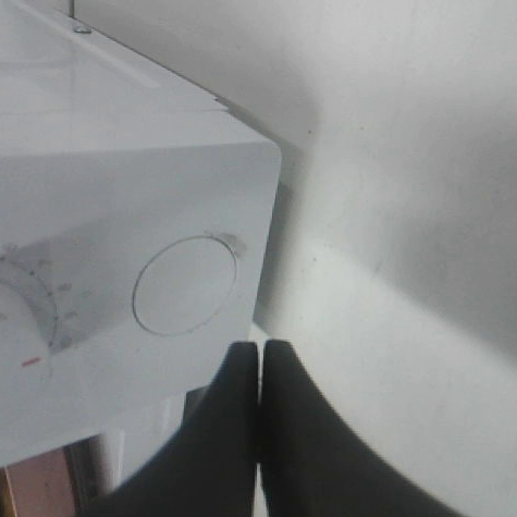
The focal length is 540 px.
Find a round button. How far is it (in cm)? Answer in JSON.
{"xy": [184, 285], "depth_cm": 16.3}
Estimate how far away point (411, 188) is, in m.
0.146
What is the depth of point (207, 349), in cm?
18.3
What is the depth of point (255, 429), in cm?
9.8
